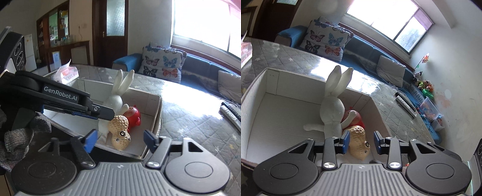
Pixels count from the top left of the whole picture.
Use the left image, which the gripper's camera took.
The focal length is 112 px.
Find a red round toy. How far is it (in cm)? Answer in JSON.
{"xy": [134, 116], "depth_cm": 24.0}
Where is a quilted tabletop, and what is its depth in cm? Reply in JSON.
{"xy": [188, 120], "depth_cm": 29.2}
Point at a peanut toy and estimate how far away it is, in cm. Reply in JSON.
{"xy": [120, 132], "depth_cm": 19.9}
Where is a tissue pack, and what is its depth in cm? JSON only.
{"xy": [68, 74], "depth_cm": 47.2}
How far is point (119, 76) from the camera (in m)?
0.284
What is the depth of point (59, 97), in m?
0.090
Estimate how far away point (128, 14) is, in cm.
152.4
